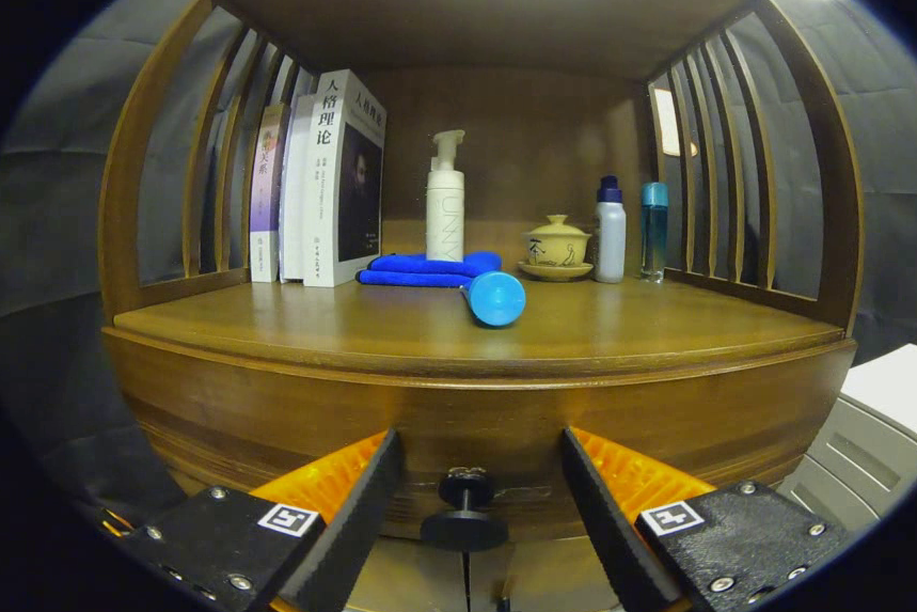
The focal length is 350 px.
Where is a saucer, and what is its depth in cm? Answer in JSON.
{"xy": [556, 273], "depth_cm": 38.4}
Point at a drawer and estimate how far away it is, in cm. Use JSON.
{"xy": [471, 426], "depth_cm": 14.3}
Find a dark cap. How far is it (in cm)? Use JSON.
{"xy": [611, 192], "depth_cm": 38.0}
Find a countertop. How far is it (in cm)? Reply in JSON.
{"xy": [385, 324], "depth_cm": 20.3}
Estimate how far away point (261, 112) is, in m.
0.305
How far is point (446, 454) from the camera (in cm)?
14.4
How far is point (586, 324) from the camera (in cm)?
20.9
